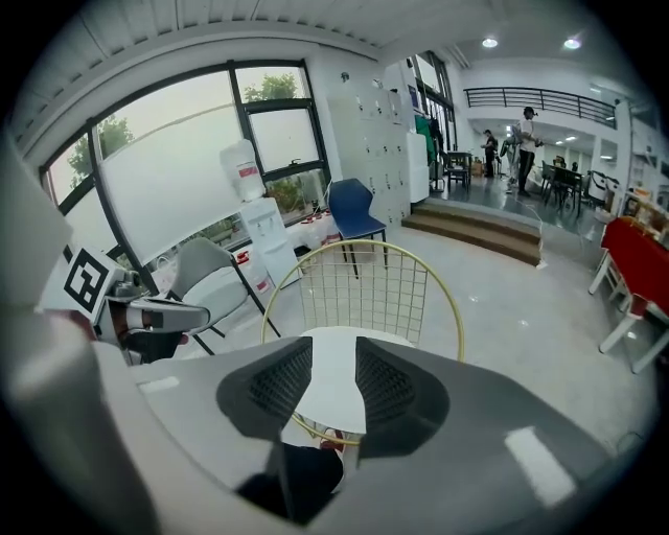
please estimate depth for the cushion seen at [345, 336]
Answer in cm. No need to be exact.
The camera is 49 centimeters from the cushion seen at [345, 336].
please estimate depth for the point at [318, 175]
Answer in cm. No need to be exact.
The camera is 203 centimeters from the point at [318, 175].
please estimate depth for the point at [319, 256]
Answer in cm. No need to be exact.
The camera is 174 centimeters from the point at [319, 256].
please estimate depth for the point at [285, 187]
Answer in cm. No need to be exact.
The camera is 184 centimeters from the point at [285, 187].
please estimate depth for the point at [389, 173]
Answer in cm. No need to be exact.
The camera is 171 centimeters from the point at [389, 173].
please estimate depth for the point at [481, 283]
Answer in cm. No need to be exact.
The camera is 101 centimeters from the point at [481, 283].
